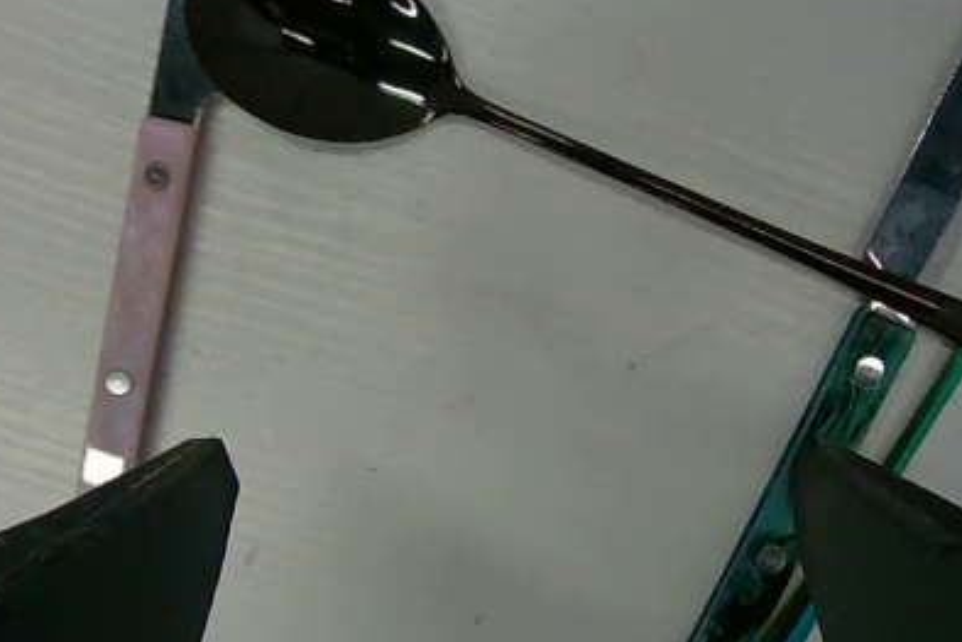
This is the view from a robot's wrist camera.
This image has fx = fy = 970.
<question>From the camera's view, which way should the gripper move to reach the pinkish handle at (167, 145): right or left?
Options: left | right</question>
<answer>left</answer>
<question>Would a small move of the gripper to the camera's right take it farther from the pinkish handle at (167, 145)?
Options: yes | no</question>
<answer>yes</answer>
